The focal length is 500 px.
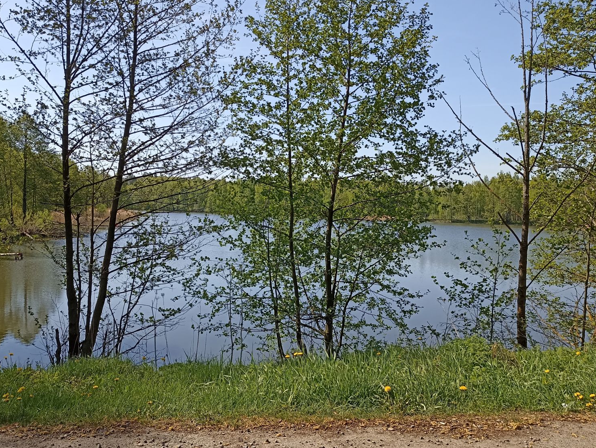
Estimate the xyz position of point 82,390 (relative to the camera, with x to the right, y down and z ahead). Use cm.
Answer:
(-246, 189, 555)

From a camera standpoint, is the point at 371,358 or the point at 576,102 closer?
the point at 371,358

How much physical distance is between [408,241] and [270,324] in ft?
11.3

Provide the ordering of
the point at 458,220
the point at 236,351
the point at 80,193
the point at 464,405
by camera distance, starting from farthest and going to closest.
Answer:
1. the point at 458,220
2. the point at 236,351
3. the point at 80,193
4. the point at 464,405

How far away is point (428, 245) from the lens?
9231mm

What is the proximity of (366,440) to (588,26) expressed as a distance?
8.68 m

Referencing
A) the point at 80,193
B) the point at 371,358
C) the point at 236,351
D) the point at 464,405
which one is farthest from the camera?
the point at 236,351

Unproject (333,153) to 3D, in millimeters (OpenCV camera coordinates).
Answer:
(627, -1224, 8821)

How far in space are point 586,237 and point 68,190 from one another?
9486mm

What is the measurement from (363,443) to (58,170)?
7.38m

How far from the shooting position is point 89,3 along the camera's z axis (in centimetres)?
860

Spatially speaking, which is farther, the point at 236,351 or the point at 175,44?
the point at 236,351

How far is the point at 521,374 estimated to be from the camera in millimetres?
5385

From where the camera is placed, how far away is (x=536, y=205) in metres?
10.4

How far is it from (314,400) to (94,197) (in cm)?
617

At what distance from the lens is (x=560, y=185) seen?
965cm

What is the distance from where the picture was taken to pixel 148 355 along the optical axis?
37.1ft

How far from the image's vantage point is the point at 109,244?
30.4 feet

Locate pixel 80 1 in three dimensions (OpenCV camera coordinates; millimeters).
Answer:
(-3693, -3776, 8552)

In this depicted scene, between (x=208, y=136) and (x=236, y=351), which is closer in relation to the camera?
(x=208, y=136)

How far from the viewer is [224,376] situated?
19.2ft

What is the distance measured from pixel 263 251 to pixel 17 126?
4747 millimetres

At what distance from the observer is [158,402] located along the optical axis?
4935 millimetres
